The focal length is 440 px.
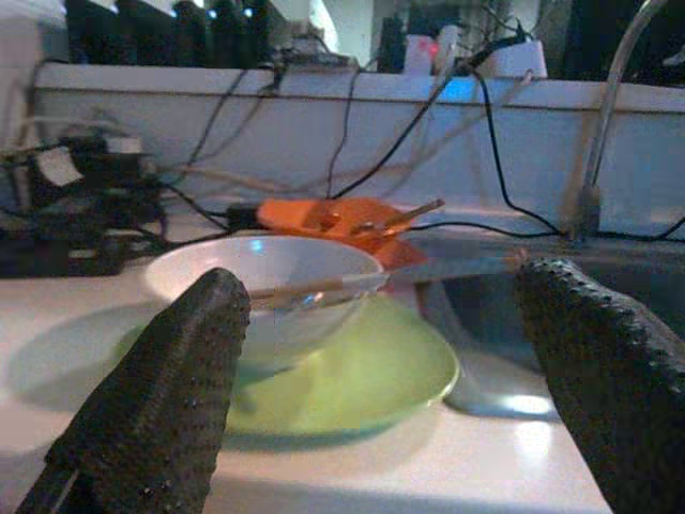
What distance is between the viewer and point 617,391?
0.215ft

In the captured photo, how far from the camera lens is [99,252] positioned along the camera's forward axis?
0.475 m

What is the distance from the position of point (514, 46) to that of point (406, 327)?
46.2 centimetres

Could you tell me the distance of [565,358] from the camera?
80 mm

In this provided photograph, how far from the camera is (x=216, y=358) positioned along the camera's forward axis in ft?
0.262

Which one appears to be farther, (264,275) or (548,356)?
(264,275)

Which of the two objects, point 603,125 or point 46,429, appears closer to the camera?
point 46,429

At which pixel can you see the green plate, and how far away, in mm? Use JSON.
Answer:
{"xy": [364, 375], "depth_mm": 298}

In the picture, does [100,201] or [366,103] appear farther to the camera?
[366,103]

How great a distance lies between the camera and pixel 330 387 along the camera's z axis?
28.3 cm

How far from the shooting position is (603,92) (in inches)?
23.92

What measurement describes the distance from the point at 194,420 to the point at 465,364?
0.947ft

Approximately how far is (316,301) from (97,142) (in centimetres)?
56.0

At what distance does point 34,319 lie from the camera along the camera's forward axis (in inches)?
14.68

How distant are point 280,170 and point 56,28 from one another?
487mm

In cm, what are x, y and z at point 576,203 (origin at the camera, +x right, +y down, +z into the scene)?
(33.9, -7.9, 63.7)

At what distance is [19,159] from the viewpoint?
0.610m

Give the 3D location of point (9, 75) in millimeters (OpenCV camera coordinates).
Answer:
(-528, -285, 674)

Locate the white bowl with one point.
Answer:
(268, 281)
